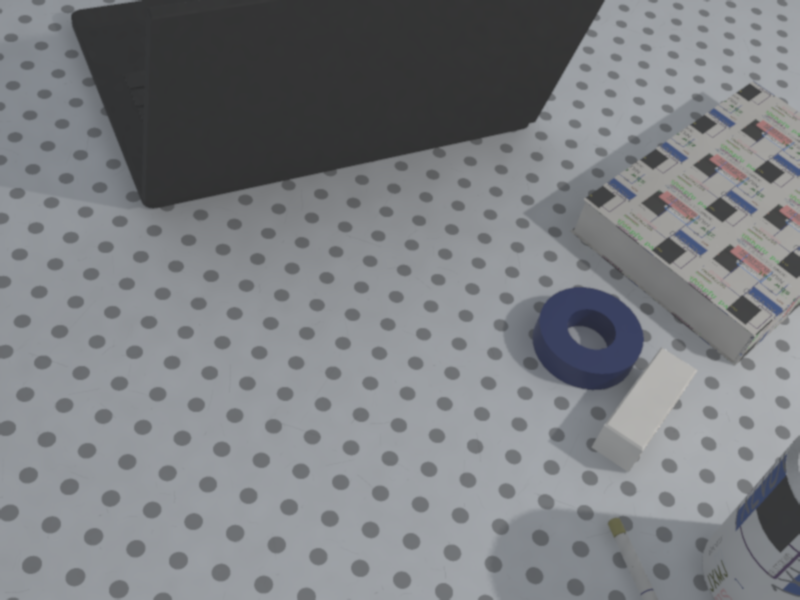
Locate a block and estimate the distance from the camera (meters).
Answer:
(644, 409), 0.643 meters

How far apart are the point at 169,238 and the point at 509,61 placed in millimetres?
257

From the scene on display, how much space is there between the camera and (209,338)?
2.175ft

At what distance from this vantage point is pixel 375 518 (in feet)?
1.984

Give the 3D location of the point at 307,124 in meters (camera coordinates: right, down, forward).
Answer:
(-0.060, -0.114, 0.696)

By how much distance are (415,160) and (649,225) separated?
176 millimetres

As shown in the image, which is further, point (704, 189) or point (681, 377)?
point (704, 189)

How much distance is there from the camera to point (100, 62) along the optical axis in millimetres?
782

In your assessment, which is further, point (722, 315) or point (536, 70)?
point (536, 70)

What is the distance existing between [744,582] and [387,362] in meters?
0.244

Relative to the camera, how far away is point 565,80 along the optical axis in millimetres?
866

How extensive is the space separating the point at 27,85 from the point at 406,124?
0.278 metres

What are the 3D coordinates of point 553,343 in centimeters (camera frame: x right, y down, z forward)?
(9.7, 2.8, 67.5)

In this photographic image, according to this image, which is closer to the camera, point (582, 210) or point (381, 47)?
point (381, 47)

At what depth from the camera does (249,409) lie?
636mm

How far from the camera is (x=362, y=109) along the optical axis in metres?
0.705

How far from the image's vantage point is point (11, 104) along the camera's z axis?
0.760 meters

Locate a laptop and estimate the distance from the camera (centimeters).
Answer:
(315,82), 65.6 centimeters

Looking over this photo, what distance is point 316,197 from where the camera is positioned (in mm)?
748
